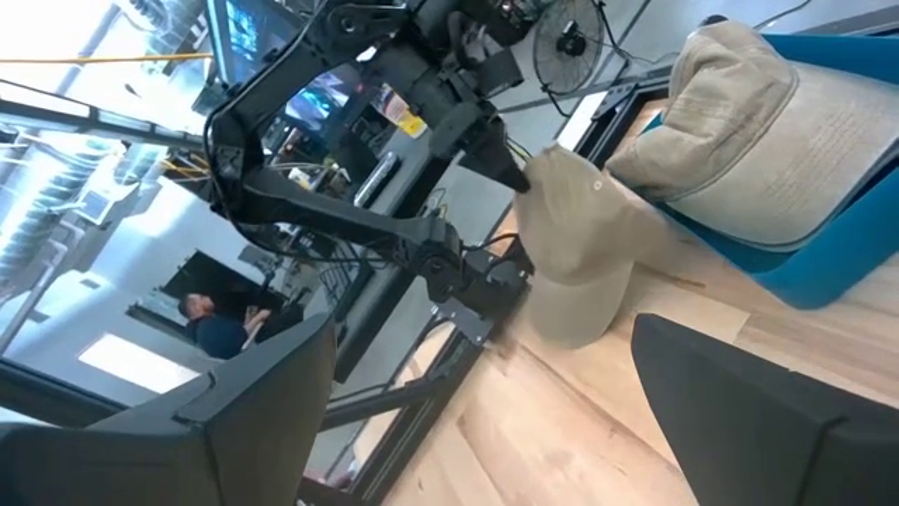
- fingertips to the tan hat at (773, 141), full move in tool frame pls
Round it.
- Looks like 9 in right, 1 in up and 10 in forward.
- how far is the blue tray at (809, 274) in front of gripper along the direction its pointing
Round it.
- Around 7 in forward.
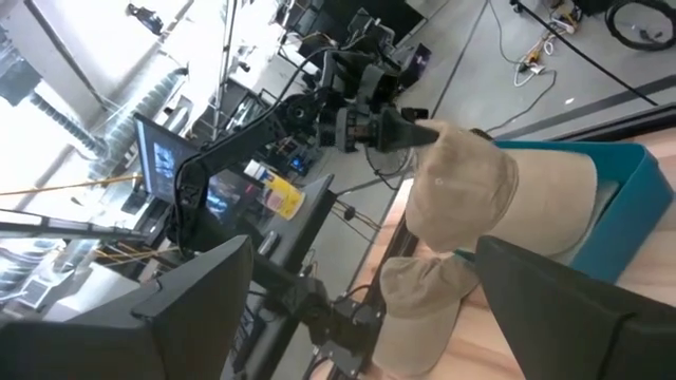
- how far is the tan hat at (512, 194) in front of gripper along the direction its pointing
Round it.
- Around 11 in forward.
